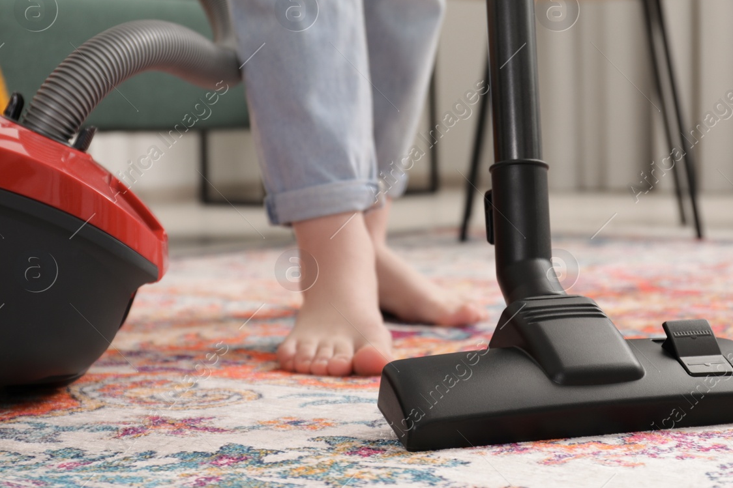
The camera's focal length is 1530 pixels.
Question: Next: the rolled-up jean cuff located at column 320, row 200 or the vacuum floor nozzle located at column 576, row 408, which is closer to the camera?
Answer: vacuum floor nozzle

